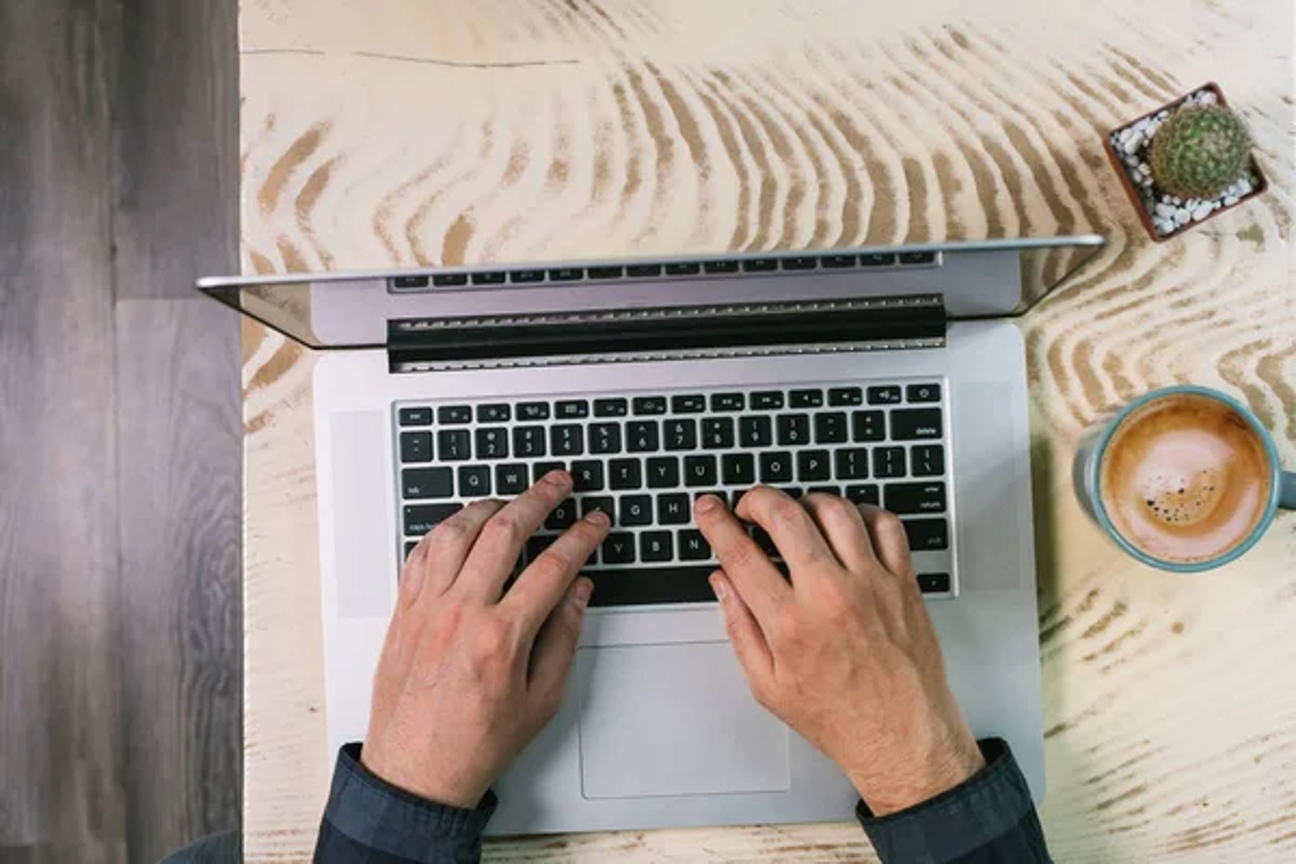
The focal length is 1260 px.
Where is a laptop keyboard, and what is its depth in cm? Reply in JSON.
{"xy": [685, 467], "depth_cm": 64.7}
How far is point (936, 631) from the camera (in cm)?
64.8
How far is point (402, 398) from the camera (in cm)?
65.2
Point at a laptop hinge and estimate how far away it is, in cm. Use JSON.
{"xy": [668, 333], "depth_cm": 65.0}
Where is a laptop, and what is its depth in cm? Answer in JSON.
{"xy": [666, 443], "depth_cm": 64.8}
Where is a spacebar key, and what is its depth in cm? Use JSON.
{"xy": [651, 586], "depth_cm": 65.0}
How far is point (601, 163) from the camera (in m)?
0.676
